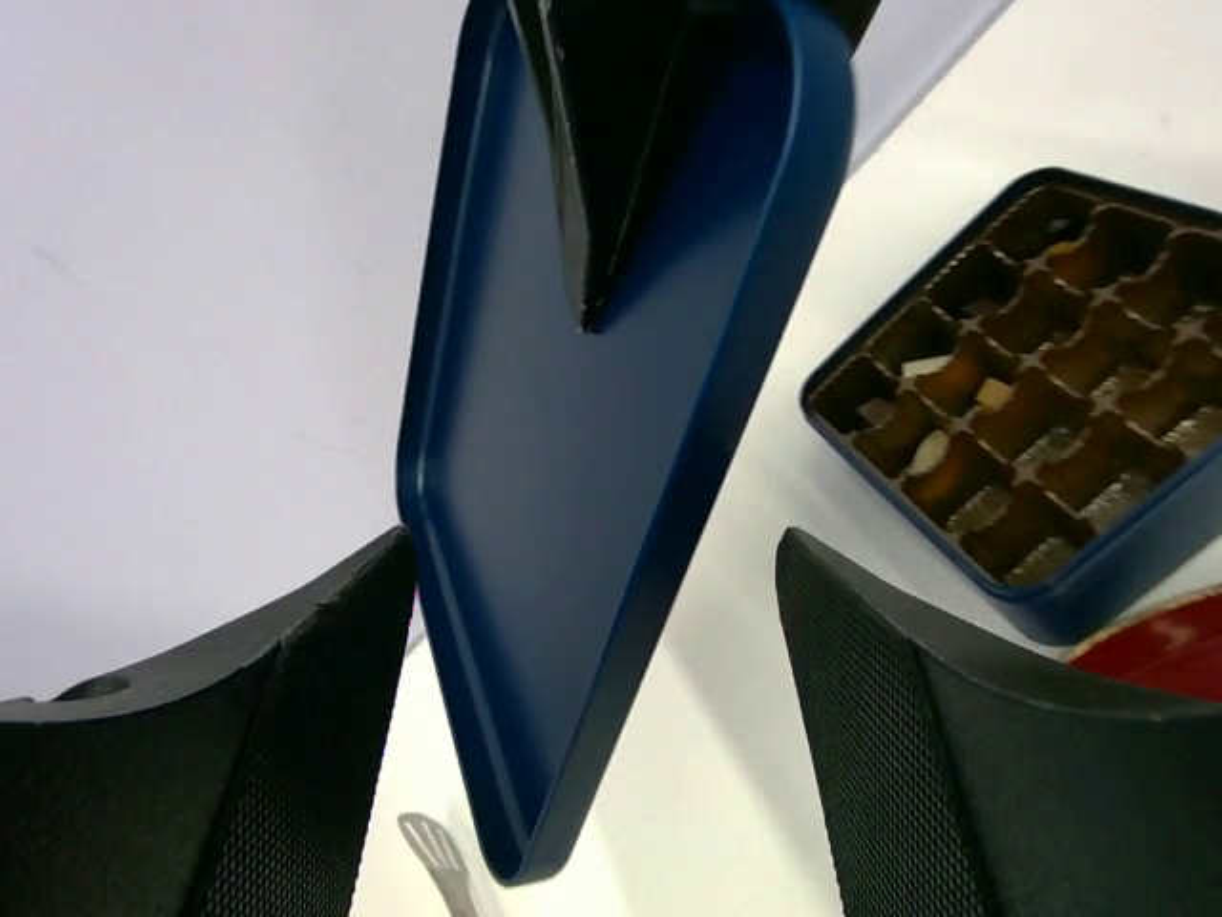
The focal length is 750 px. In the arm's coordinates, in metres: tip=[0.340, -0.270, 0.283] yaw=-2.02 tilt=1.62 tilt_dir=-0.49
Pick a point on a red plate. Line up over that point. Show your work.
Red plate: at (1169, 650)
Where the gripper would land: (616, 569)
Offset right in the picture ≈ 0.081 m
Offset up in the picture ≈ 0.056 m, ignoring height (the point only appears below the landing spot because of the viewpoint)
Picture right, in the arm's axes = (cos(yaw), sin(yaw)) = (cos(-2.02), sin(-2.02)) = (-0.434, -0.901)
Picture up, in the arm's axes = (-sin(yaw), cos(yaw)) = (0.901, -0.434)
Move = offset right × picture right + offset up × picture up = 0.081 × (-0.434, -0.901) + 0.056 × (0.901, -0.434) = (0.015, -0.097) m
New position = tip + move = (0.340, -0.270) + (0.015, -0.097) = (0.355, -0.367) m
Length of the move = √(0.015² + (-0.097)²) = 0.098 m
Lined up before moving (within 0.02 m)? 0.098 ≥ 0.02, so no
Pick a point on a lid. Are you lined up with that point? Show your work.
Lid: at (566, 453)
Where the gripper would land: (616, 569)
Offset right in the picture ≈ -0.013 m
Offset up in the picture ≈ 0.039 m
Picture right, in the arm's axes = (cos(yaw), sin(yaw)) = (cos(-2.02), sin(-2.02)) = (-0.434, -0.901)
Picture up, in the arm's axes = (-sin(yaw), cos(yaw)) = (0.901, -0.434)
Move = offset right × picture right + offset up × picture up = -0.013 × (-0.434, -0.901) + 0.039 × (0.901, -0.434) = (0.041, -0.005) m
New position = tip + move = (0.340, -0.270) + (0.041, -0.005) = (0.381, -0.275) m
Length of the move = √(0.041² + (-0.005)²) = 0.041 m
Lined up (within 0.02 m)? 0.041 ≥ 0.02, so no
